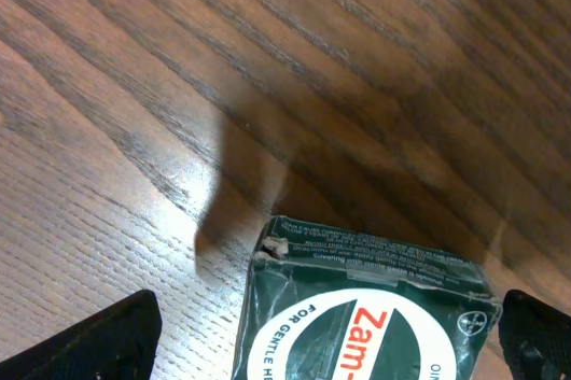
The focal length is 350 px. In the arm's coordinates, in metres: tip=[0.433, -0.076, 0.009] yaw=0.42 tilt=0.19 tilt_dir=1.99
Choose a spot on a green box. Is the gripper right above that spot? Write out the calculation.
Green box: pixel (362, 310)
Where the gripper would land: (322, 311)
Offset right in the picture: about 0.010 m
Offset up in the picture: about 0.006 m
Picture right, in the arm's axes = (cos(yaw), sin(yaw)) = (cos(0.42), sin(0.42)) = (0.913, 0.408)
Picture up, in the arm's axes = (-sin(yaw), cos(yaw)) = (-0.408, 0.913)
Move = offset right * picture right + offset up * picture up = 0.010 * (0.913, 0.408) + 0.006 * (-0.408, 0.913) = (0.007, 0.010) m
Goal = tip + move = (0.433, -0.076) + (0.007, 0.010) = (0.440, -0.066) m
Distance to move = sqrt(0.007^2 + 0.010^2) = 0.012 m
Lined up (within 0.02 m)? 0.012 < 0.02, so yes
